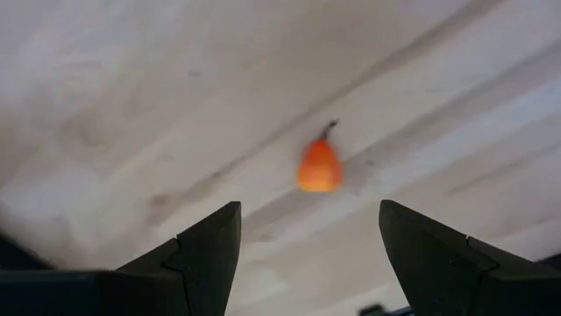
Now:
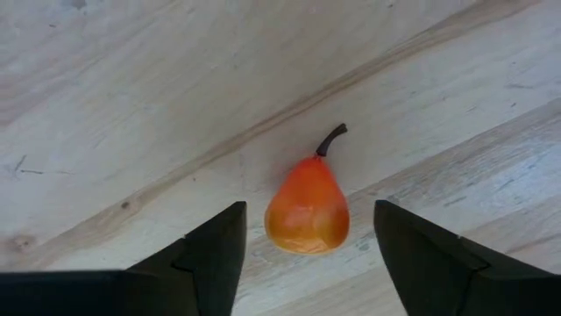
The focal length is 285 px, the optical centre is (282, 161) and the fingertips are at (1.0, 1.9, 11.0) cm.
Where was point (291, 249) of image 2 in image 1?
[310, 190]
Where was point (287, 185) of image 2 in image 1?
[306, 156]
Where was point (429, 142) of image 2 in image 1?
[388, 124]
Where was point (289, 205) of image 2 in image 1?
[308, 167]
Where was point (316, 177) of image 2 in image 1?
[322, 149]
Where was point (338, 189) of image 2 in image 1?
[335, 156]
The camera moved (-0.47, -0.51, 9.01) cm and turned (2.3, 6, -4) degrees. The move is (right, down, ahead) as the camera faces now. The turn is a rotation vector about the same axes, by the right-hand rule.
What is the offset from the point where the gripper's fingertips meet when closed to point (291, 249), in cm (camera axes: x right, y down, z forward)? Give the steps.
Same point in image 1: (310, 190)
Lens distortion: small
Corrected for the turn = (310, 190) rotated by (-2.3, -6, 4) degrees = (278, 202)
Shift in y = 202 - 249 = -47 px
Pixels from centre = 202 - 161 = 41 px
Depth = (focal length * move down - pixels from centre * move ahead) / shift = (285 * (-0.51) - 41 * 9.01) / (-47) = (-145.35 - 369.41) / (-47) = -514.76 / (-47) = 11.0 cm
Right of the camera = (x - centre x) * depth / focal length = (291 - 282) * 11.0 / 285 = 0.3 cm
Down from the camera = (y - centre y) * depth / focal length = (249 - 161) * 11.0 / 285 = 3.4 cm
Offset = (right, down, depth) - fingertips = (0.3, 3.4, 11.0) - (1.0, 1.9, 11.0) = (-0.7, 1.5, 0.0) cm
Is that point where the fingertips would close? maybe
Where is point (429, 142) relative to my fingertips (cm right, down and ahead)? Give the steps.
Same point in image 1: (388, 124)
Lens distortion: small
Corrected for the turn = (388, 124) rotated by (-2.3, -6, 4) degrees = (357, 143)
Shift in x = 357 - 429 = -72 px
Pixels from centre = 357 - 282 = 75 px
Depth = (focal length * move right - pixels from centre * move ahead) / shift = (285 * (-0.47) - 75 * 9.01) / (-72) = (-133.95 - 675.75) / (-72) = -809.7 / (-72) = 11.2 cm
Right of the camera = (x - centre x) * depth / focal length = (429 - 282) * 11.2 / 285 = 5.8 cm
Down from the camera = (y - centre y) * depth / focal length = (142 - 161) * 11.2 / 285 = -0.7 cm
Offset = (right, down, depth) - fingertips = (5.8, -0.7, 11.2) - (1.0, 1.9, 11.0) = (4.8, -2.6, 0.2) cm
Is that point where the fingertips would close? no
